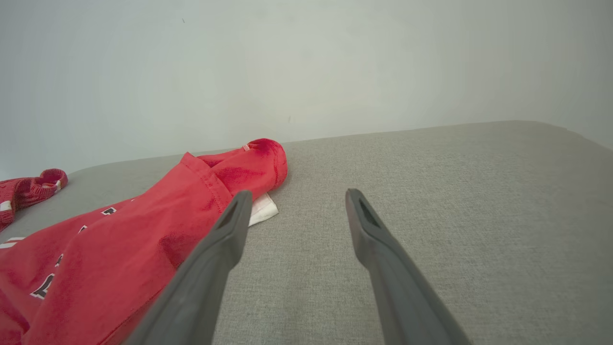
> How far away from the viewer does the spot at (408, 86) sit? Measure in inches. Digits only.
20.3
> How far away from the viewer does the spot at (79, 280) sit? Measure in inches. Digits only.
7.4
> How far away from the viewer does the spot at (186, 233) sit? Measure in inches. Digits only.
8.7
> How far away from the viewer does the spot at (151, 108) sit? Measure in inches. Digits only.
24.0
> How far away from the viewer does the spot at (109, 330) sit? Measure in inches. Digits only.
6.4
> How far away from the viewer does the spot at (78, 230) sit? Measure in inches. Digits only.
10.0
